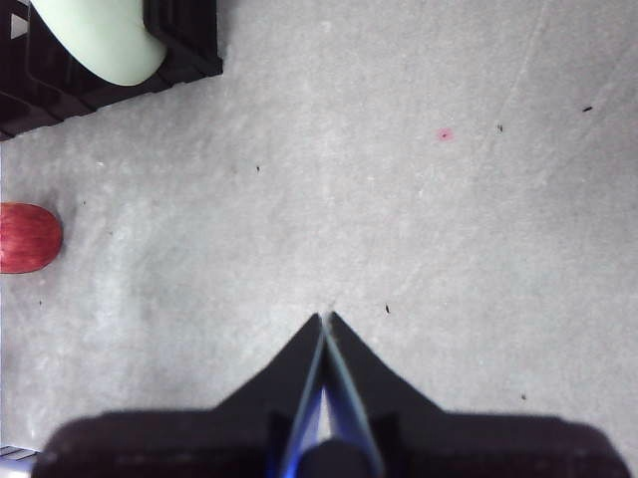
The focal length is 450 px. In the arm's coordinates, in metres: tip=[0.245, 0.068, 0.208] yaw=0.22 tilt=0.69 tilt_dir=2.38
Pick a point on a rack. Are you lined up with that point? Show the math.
Rack: at (184, 39)
Going straight down, the gripper lands at: (444, 325)
Gap right in the image ≈ -0.192 m
Gap up in the image ≈ 0.233 m
Image right, in the arm's axes = (cos(yaw), sin(yaw)) = (cos(0.22), sin(0.22)) = (0.976, 0.218)
Image up, in the arm's axes = (-sin(yaw), cos(yaw)) = (-0.218, 0.976)
Move = gap right · image right + gap up · image up = -0.192 · (0.976, 0.218) + 0.233 · (-0.218, 0.976) = (-0.238, 0.186) m
New position = tip + move = (0.245, 0.068) + (-0.238, 0.186) = (0.007, 0.254) m
Distance to move = √((-0.238)² + 0.186²) = 0.302 m
Lined up (within 0.02 m)? 0.302 ≥ 0.02, so no
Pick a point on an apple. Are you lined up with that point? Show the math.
Apple: at (27, 236)
Going straight down, the gripper lands at: (444, 325)
Gap right in the image ≈ -0.386 m
Gap up in the image ≈ 0.082 m
Image right, in the arm's axes = (cos(yaw), sin(yaw)) = (cos(0.22), sin(0.22)) = (0.976, 0.218)
Image up, in the arm's axes = (-sin(yaw), cos(yaw)) = (-0.218, 0.976)
Move = gap right · image right + gap up · image up = -0.386 · (0.976, 0.218) + 0.082 · (-0.218, 0.976) = (-0.395, -0.004) m
New position = tip + move = (0.245, 0.068) + (-0.395, -0.004) = (-0.150, 0.064) m
Distance to move = √((-0.395)² + (-0.004)²) = 0.395 m
Lined up (within 0.02 m)? 0.395 ≥ 0.02, so no
